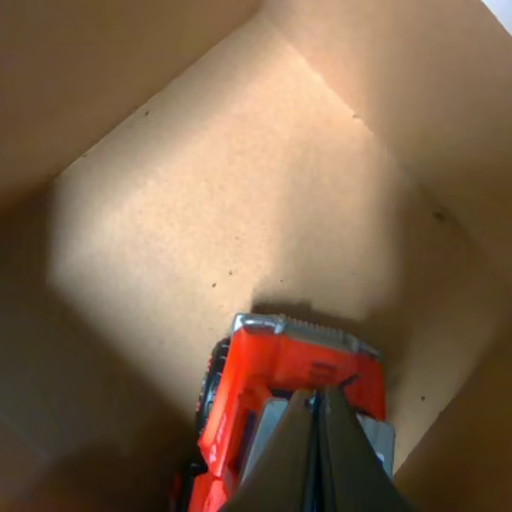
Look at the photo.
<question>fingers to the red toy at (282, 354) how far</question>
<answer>0.048 m</answer>
